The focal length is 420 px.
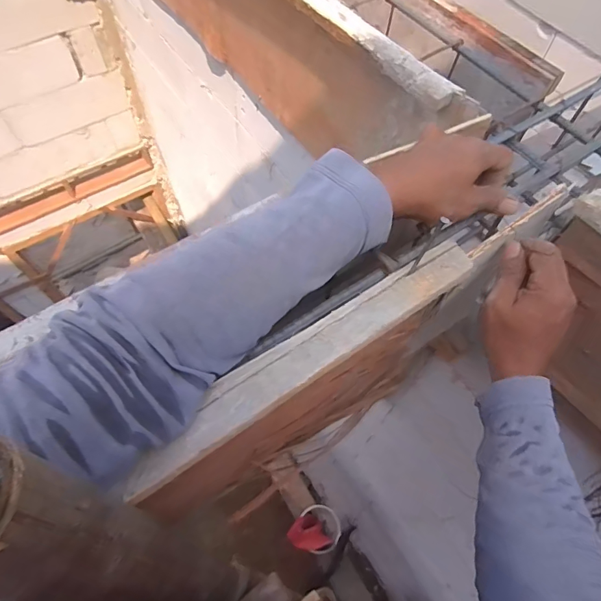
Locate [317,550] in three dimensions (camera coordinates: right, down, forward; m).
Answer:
(0.074, 1.111, 1.881)

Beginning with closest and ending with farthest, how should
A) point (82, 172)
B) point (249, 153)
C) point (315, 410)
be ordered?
point (315, 410), point (249, 153), point (82, 172)

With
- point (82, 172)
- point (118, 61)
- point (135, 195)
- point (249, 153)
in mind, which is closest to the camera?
point (249, 153)

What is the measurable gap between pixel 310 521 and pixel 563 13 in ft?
8.217

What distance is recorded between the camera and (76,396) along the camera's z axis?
241mm

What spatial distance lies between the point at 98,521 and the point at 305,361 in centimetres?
17.6

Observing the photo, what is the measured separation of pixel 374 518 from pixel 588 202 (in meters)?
2.598

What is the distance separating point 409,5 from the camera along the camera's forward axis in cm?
66.1

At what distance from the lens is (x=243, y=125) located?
3.818 ft

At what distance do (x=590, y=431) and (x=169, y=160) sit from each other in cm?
232.2

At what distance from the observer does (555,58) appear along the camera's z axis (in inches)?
75.93

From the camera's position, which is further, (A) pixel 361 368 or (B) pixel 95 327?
(A) pixel 361 368

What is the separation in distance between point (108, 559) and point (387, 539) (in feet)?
9.056

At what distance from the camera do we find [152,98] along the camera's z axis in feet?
6.354

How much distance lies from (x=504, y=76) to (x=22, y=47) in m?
2.030

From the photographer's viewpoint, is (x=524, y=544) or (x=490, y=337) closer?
(x=524, y=544)

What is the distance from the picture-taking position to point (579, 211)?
0.419 meters

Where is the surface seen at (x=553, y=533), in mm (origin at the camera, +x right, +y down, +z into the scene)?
(198, 183, 331)

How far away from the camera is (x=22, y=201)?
2251mm

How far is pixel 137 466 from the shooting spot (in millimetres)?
288

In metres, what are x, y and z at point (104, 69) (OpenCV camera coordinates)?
(-0.915, -1.078, 1.969)

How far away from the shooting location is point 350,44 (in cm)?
57.3

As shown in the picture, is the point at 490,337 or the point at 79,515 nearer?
the point at 79,515
